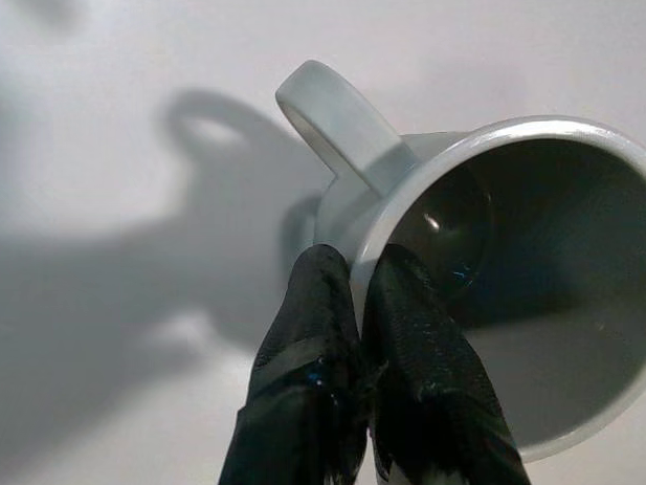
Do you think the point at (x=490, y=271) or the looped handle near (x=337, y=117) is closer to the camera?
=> The looped handle near (x=337, y=117).
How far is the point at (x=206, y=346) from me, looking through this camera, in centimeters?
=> 19.5 cm.
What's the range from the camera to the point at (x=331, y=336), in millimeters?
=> 62 mm.
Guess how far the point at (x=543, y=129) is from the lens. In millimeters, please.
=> 78 mm.
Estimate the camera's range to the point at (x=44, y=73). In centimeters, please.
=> 16.5 cm.
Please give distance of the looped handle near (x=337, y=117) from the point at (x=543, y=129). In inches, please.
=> 1.6 in.
